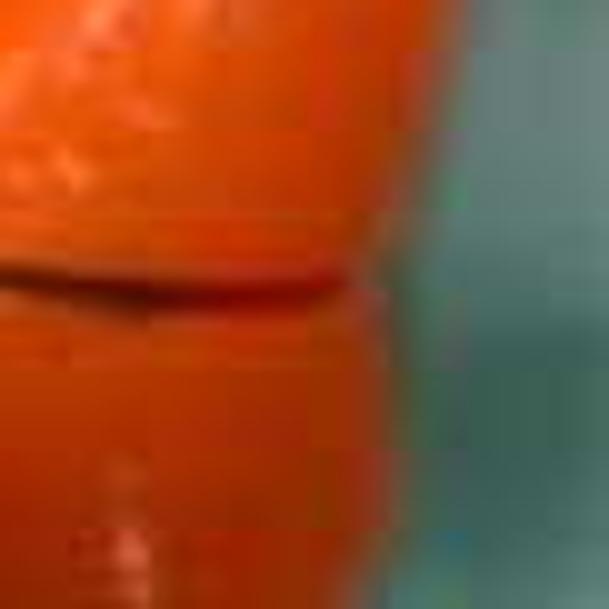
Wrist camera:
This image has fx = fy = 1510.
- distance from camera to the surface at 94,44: 3.3 inches
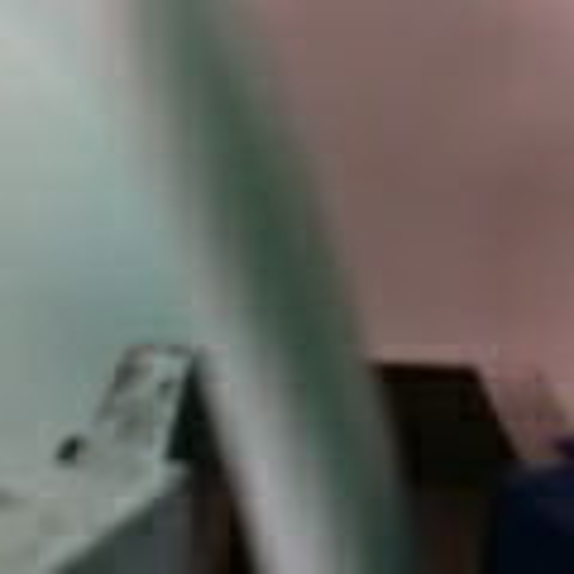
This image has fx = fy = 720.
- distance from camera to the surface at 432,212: 7.5 inches
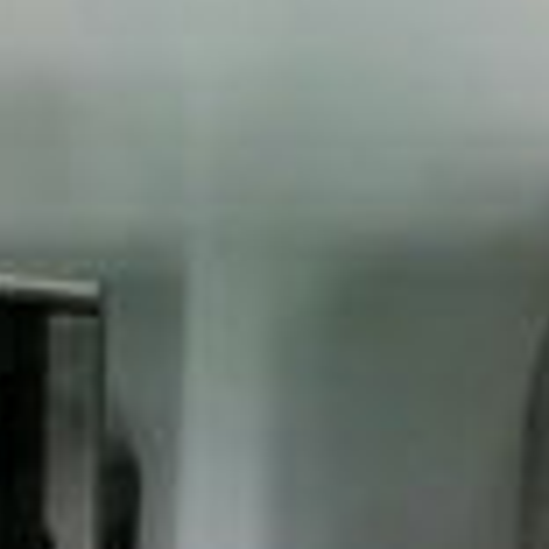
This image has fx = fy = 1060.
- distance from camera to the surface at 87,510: 9.8 inches
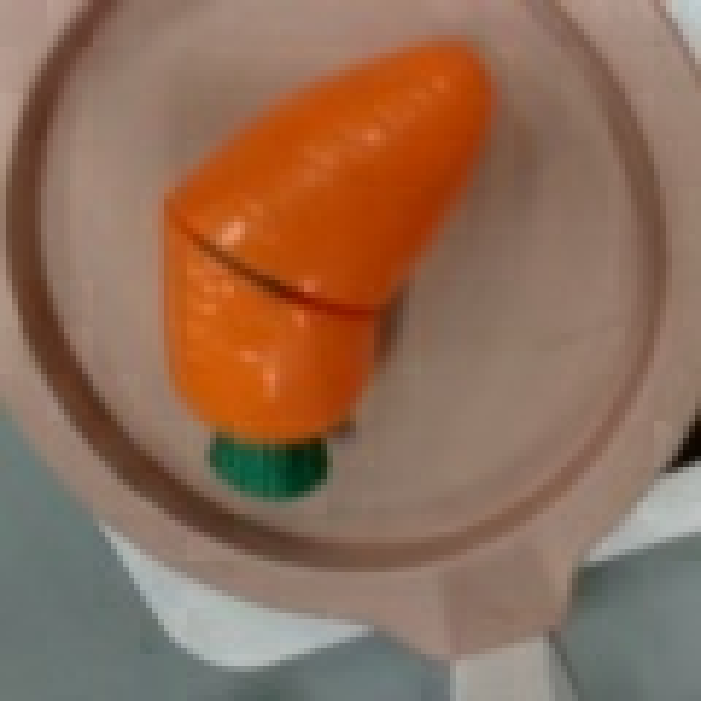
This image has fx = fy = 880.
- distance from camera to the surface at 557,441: 6.4 inches
